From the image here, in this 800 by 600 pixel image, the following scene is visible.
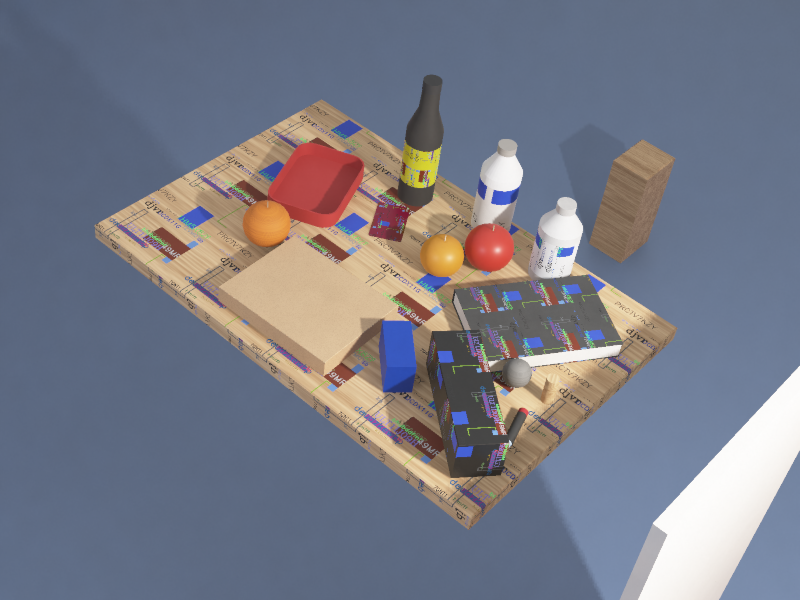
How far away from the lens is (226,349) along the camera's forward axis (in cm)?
306.8

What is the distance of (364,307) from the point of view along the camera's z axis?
1863 millimetres

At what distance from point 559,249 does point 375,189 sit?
0.35 metres

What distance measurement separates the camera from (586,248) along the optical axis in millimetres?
3481

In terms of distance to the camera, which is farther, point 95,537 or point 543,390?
point 95,537

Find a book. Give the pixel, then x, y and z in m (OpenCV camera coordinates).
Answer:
[539, 321], at (0.209, 0.032, 1.887)

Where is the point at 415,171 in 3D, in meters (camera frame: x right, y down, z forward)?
(0.025, -0.207, 2.033)

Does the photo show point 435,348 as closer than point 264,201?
Yes

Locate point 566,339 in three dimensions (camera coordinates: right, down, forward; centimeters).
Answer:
(24.6, 5.8, 186.7)

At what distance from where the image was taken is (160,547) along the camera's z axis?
2.65 meters

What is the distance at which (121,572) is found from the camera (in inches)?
102.43

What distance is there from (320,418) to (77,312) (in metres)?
0.67

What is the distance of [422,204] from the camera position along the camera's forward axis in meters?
2.08

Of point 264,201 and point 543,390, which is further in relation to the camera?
point 264,201

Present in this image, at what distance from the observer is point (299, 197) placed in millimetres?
2062

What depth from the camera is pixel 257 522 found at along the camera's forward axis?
2726 mm

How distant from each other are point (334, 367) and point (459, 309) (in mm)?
224

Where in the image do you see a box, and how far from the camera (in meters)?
[307,304], 1.854 meters

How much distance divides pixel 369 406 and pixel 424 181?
0.45 metres
